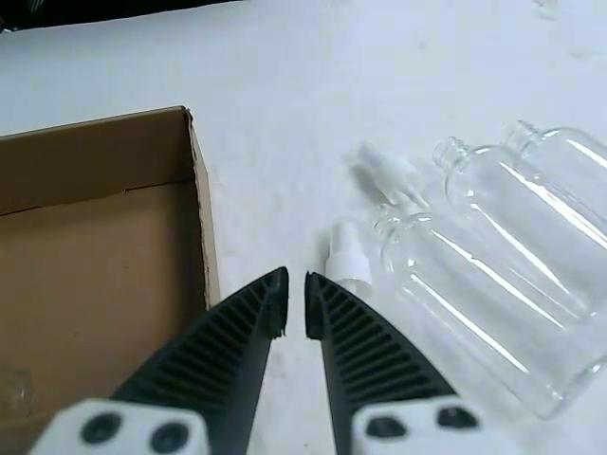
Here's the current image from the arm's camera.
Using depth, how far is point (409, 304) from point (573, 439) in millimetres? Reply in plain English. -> The distance is about 90 millimeters.
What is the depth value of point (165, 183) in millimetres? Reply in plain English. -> Roughly 283 millimeters.
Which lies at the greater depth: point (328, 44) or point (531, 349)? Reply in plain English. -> The farther one is point (328, 44).
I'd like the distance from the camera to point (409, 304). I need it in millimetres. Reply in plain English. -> Approximately 223 millimeters.
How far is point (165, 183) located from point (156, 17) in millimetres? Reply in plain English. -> Straight line: 220 millimeters.
